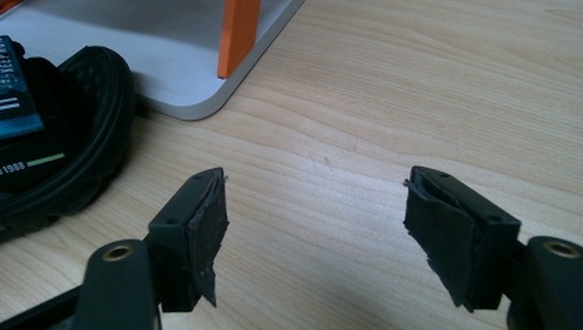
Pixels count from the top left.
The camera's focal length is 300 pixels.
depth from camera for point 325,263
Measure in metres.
0.139 m
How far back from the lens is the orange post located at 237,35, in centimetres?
18.3 cm
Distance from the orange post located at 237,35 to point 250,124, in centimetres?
5.5 cm
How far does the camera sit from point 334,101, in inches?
7.5 in
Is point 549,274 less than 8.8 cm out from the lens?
Yes
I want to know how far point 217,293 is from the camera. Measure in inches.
5.3 in
